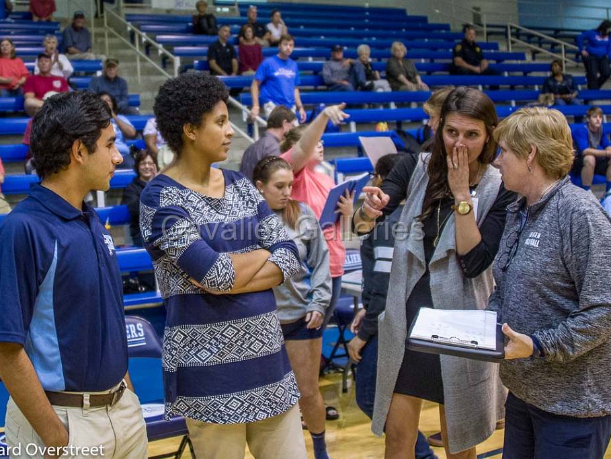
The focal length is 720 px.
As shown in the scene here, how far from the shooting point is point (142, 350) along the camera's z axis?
10.6 ft

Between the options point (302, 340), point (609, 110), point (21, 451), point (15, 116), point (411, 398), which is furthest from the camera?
point (609, 110)

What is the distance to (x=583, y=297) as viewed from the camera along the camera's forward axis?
1.76 meters

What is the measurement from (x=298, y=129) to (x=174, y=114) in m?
2.36

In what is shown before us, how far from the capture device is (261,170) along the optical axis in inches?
128

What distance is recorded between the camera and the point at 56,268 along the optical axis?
166 cm

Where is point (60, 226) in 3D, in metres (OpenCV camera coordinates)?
(-0.59, -0.01, 1.70)

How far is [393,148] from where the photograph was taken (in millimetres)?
6491

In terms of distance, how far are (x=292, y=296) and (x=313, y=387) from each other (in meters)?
0.41

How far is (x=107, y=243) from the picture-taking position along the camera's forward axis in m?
1.84

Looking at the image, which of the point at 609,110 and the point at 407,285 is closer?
the point at 407,285

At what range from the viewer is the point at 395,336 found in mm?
2331

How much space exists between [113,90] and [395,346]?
21.6ft

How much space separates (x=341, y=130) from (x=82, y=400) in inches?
315

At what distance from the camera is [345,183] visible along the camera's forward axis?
3179mm

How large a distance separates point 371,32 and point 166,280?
37.7ft

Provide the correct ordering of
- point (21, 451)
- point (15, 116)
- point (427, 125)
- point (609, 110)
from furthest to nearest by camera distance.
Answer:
point (609, 110), point (15, 116), point (427, 125), point (21, 451)

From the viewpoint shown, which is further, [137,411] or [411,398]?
[411,398]

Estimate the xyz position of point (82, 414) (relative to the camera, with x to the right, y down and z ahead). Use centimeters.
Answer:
(-54, 44, 171)

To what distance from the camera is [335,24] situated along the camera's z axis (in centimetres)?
1296

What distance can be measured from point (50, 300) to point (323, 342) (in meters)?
4.03

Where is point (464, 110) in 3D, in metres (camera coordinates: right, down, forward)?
(0.48, -0.36, 2.18)
